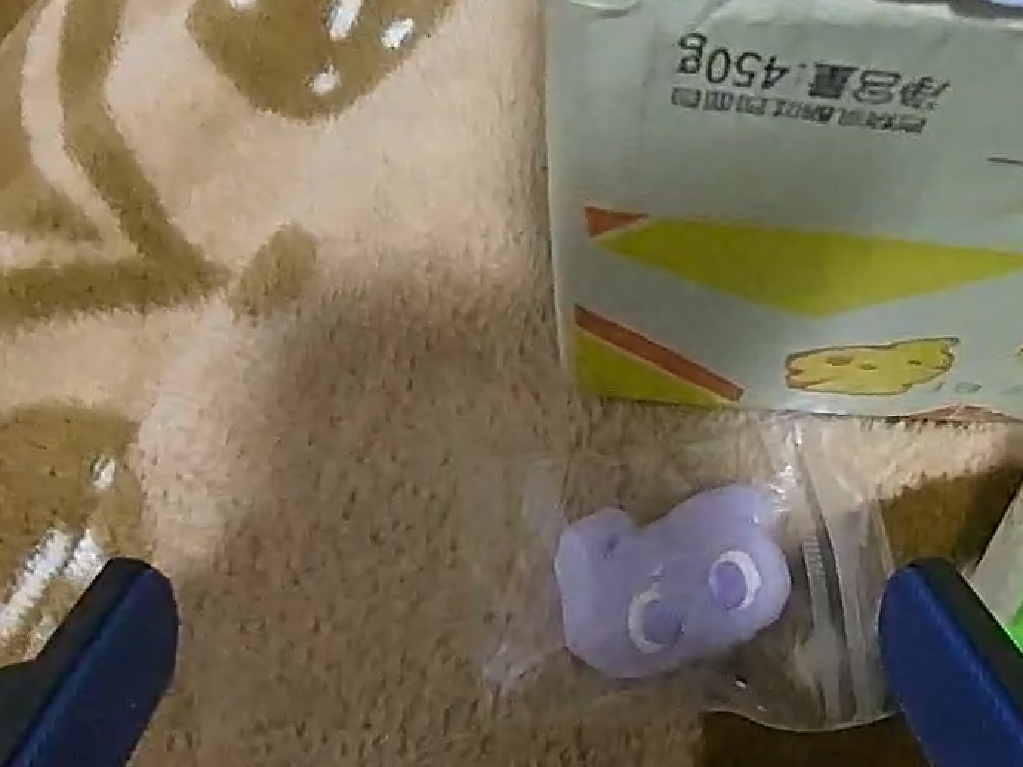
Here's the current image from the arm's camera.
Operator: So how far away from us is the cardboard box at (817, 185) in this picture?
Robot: Roughly 9.5 cm
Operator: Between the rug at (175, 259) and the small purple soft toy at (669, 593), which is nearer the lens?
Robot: The small purple soft toy
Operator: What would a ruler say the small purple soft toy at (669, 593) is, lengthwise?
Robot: Roughly 3.9 cm
